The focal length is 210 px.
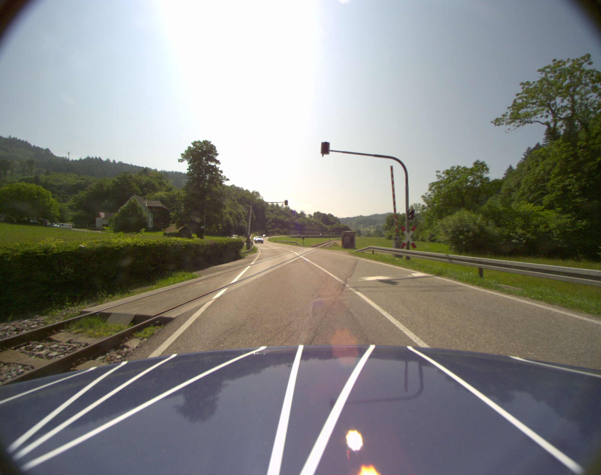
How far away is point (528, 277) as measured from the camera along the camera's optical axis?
5147mm

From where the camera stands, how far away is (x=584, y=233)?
1790cm

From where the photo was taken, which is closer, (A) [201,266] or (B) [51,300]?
(B) [51,300]

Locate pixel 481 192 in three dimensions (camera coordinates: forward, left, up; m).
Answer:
(27.16, -23.08, 6.05)

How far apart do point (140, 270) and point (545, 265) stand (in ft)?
75.5

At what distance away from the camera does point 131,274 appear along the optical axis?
733 centimetres

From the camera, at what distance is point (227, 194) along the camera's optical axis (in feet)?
196

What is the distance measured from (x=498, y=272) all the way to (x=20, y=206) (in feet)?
311

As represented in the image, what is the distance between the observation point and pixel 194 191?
62.6 m

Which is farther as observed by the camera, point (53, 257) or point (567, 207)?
point (567, 207)

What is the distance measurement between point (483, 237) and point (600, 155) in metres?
11.4

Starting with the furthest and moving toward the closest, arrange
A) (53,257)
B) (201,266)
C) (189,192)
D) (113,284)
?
(189,192) > (201,266) > (113,284) > (53,257)

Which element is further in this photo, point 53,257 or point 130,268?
point 130,268

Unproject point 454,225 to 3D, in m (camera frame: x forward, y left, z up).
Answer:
(22.95, -16.60, 1.56)

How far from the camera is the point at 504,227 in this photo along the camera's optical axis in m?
21.9

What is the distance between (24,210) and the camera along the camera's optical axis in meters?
57.9

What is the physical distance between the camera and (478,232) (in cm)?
2061

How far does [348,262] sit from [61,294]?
37.3 feet

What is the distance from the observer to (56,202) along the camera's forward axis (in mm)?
62319

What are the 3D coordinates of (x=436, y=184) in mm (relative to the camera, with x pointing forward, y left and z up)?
(30564, -19562, 7961)

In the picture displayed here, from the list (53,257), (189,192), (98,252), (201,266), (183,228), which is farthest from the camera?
(183,228)

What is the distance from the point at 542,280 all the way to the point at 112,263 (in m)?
11.5

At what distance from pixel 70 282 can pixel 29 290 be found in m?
0.87
